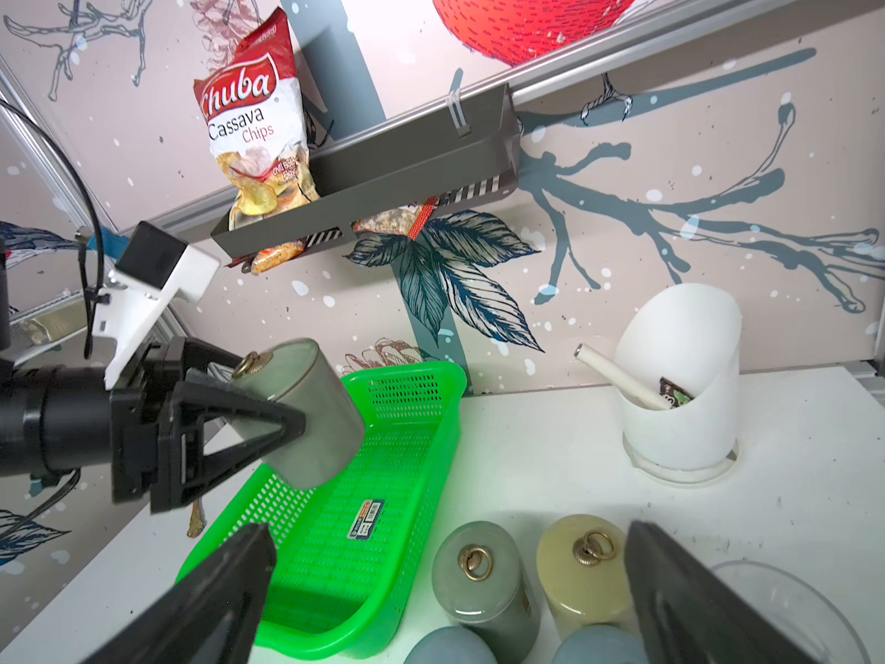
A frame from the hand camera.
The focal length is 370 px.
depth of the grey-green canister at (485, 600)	29.3 cm
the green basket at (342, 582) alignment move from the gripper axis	12.4 cm left, 35.8 cm down
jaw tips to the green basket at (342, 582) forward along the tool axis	20.4 cm
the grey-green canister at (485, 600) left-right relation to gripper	Right
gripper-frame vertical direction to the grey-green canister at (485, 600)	Down
